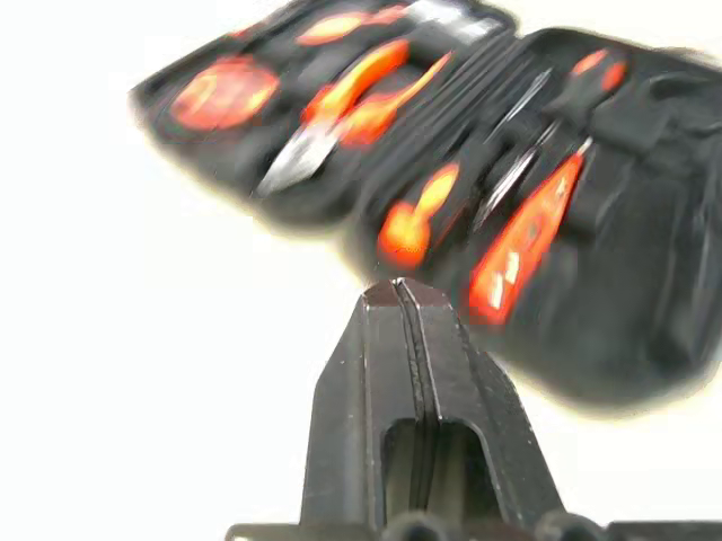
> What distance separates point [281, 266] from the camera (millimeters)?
199 millimeters
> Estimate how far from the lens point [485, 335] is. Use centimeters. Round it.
16 centimeters
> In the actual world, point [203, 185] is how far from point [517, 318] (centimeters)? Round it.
17 centimeters
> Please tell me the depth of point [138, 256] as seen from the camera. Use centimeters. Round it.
20 centimeters
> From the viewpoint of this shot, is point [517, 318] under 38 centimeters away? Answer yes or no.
yes
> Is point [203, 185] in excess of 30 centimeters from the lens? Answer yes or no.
no
